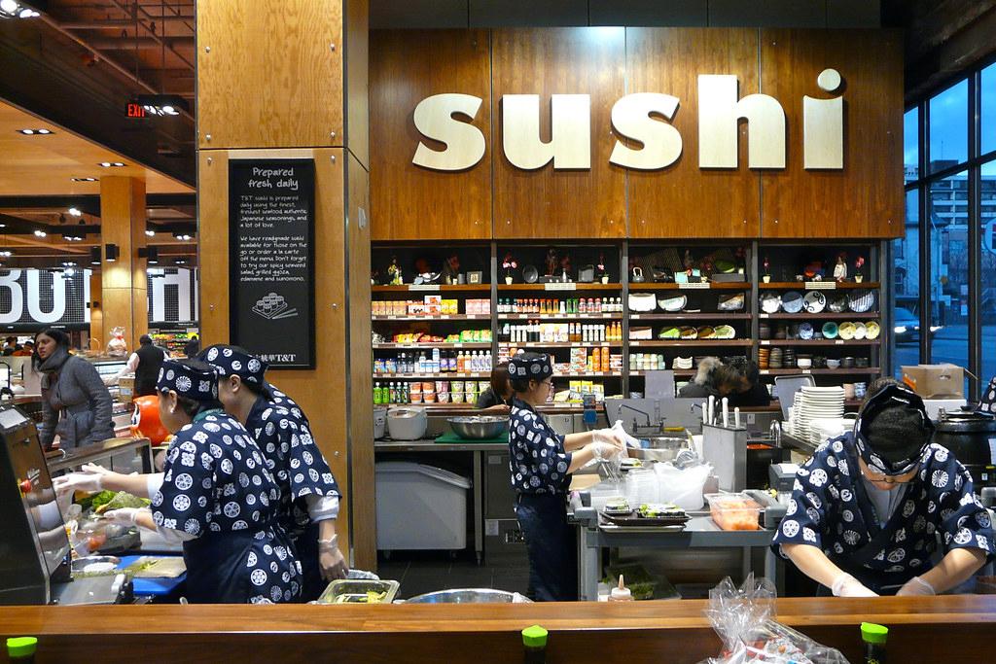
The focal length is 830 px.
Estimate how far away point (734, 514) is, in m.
3.324
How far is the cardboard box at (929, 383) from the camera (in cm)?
509.4
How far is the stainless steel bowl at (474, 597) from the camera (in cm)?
216.6
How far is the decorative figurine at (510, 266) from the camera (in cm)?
793.8
